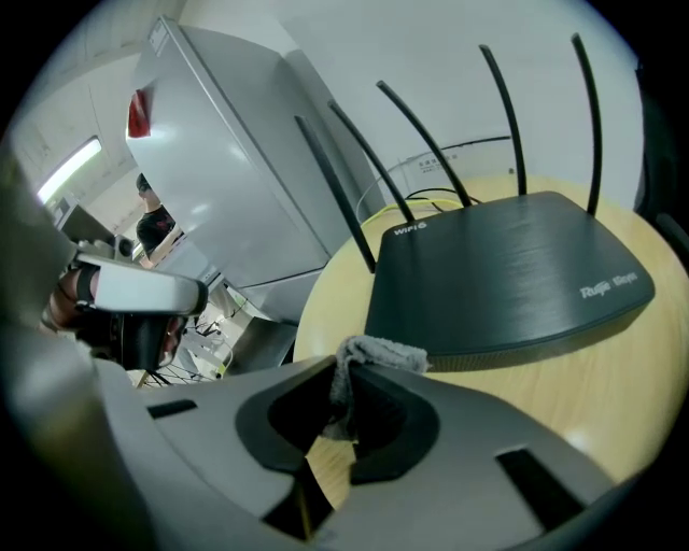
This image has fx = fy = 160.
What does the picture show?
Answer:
A gripper holds a grey cloth beside a router with upright antennas on a round table, with a tall grey cabinet-like unit and a person in the background.
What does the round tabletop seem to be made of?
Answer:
It seems to be made of light-coloured wood or a wood-look laminate.
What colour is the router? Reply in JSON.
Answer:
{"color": "black"}
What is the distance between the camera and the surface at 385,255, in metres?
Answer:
0.176
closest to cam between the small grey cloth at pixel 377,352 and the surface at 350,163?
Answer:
small grey cloth at pixel 377,352
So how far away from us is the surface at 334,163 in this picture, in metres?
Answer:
0.579
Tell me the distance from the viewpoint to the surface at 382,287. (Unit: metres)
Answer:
0.144
